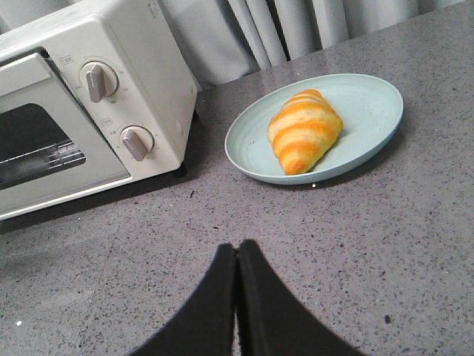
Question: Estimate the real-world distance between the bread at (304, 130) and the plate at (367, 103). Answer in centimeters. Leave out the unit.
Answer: 10.9

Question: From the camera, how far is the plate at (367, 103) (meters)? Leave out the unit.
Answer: 0.431

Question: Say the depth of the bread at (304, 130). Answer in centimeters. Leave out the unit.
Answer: 37.4

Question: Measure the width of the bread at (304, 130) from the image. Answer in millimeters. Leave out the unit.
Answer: 80

